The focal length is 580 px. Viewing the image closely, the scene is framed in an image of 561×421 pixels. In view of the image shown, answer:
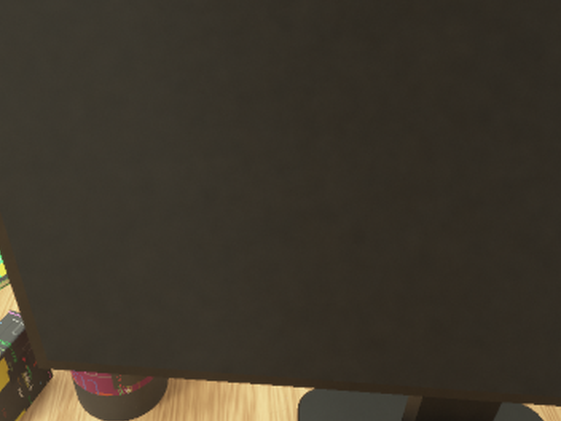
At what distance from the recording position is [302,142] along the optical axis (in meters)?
0.287

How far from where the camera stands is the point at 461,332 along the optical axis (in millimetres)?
367

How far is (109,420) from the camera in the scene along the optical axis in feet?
1.690

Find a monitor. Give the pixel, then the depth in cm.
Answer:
(360, 147), 28.8 cm

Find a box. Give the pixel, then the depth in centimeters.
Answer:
[0, 378], 47.1 centimeters

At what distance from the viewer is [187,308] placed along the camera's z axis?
1.187 feet

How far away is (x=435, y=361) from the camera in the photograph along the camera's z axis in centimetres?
38.4
